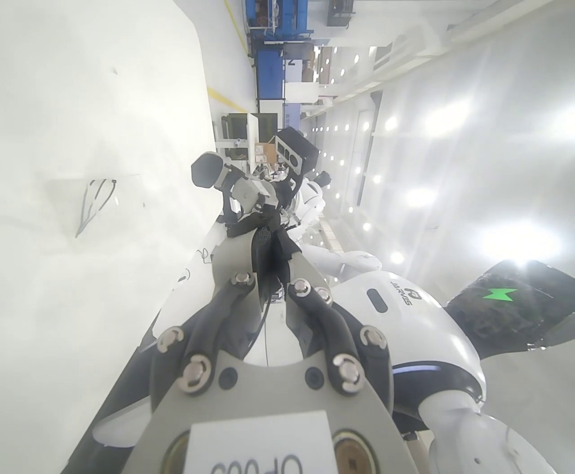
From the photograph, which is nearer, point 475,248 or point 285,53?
point 475,248

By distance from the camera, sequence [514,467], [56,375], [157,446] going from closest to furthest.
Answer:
[157,446], [56,375], [514,467]

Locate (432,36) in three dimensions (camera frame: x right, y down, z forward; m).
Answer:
(2.882, -3.676, 3.690)

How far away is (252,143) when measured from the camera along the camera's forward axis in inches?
85.42

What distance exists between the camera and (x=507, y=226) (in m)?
3.061

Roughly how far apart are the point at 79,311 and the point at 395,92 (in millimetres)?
6549

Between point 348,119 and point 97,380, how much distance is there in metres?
7.363

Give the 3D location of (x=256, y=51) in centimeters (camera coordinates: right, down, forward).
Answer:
(-48.7, -441.8, 480.7)

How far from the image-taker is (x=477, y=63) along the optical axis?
3.284 metres

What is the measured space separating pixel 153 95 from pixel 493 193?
15.262ft

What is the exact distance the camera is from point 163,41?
442mm

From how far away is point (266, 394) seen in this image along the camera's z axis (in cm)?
5.5

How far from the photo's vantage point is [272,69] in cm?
508.8

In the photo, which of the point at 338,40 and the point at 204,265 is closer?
the point at 204,265

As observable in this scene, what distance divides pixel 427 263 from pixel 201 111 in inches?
202.46

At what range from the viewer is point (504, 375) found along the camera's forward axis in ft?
7.776

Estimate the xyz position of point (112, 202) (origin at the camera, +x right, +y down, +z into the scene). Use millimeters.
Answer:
(-251, -51, 307)

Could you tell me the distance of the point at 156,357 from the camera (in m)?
0.067

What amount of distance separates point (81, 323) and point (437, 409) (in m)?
0.568

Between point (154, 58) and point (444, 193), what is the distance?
16.283ft

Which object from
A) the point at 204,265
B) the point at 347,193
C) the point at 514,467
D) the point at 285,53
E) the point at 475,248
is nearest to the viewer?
the point at 514,467

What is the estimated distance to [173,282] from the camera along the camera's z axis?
18.52 inches
